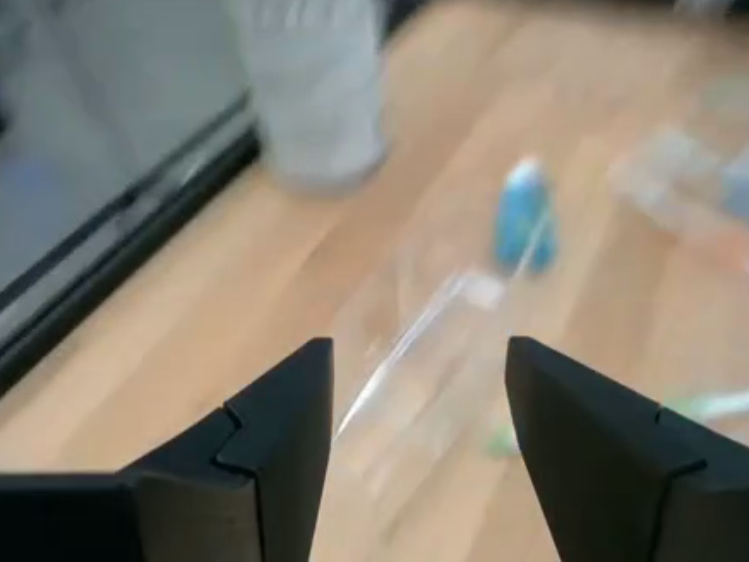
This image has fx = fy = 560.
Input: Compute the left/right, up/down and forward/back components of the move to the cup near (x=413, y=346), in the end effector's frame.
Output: right by 1.9 cm; down by 11.8 cm; forward by 21.7 cm
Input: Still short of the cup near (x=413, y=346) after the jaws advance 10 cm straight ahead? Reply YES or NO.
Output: YES
